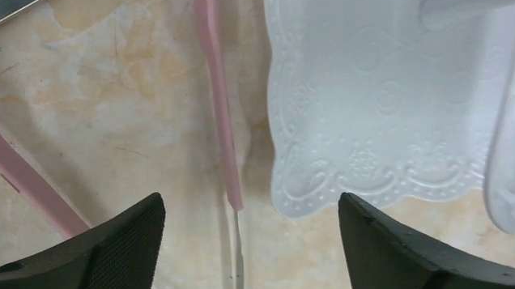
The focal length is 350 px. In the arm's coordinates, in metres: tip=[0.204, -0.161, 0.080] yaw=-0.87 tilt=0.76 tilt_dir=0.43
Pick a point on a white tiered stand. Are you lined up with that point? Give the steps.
White tiered stand: at (355, 108)
Going straight down, the gripper lands at: (221, 171)
Error right in the picture ≈ 0.087 m
Error up in the picture ≈ 0.039 m
Picture right, in the arm's axes = (cos(yaw), sin(yaw)) = (cos(-0.87), sin(-0.87)) = (0.645, -0.764)
Picture up, in the arm's axes = (-sin(yaw), cos(yaw)) = (0.764, 0.645)
Move = error right × picture right + error up × picture up = 0.087 × (0.645, -0.764) + 0.039 × (0.764, 0.645) = (0.086, -0.041) m
New position = tip + move = (0.204, -0.161) + (0.086, -0.041) = (0.290, -0.202) m
Distance to move = √(0.086² + (-0.041)²) = 0.095 m
Lined up (within 0.02 m)? 0.095 ≥ 0.02, so no
